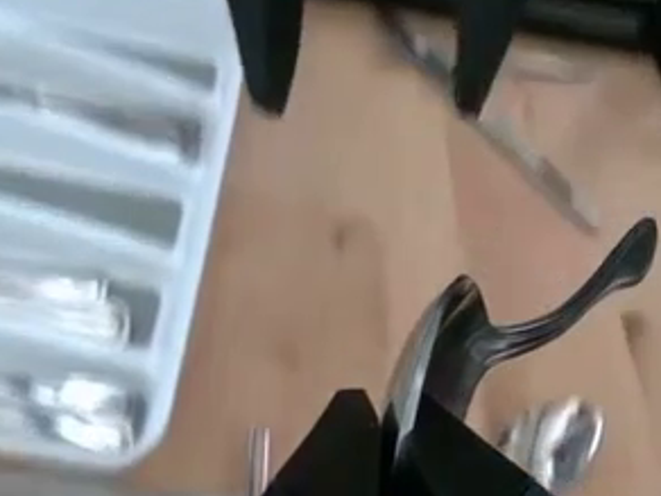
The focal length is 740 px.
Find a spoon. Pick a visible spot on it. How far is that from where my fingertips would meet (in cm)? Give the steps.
Where the fingertips would meet: pixel (385, 427), depth ≈ 11.0 cm
Spoon: pixel (551, 438), depth ≈ 34.1 cm
Ahead = object depth - fingertip depth = 34.1 - 11.0 = 23.1 cm
Right of the fingertips ≈ 9.9 cm
Down from the fingertips ≈ 4.6 cm
Total distance = sqrt(ahead^2 + right^2 + down^2) = sqrt(23.1^2 + 9.9^2 + 4.6^2) = 25.5 cm
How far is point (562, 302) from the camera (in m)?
0.389
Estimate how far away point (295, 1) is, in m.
0.152
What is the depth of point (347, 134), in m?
0.460
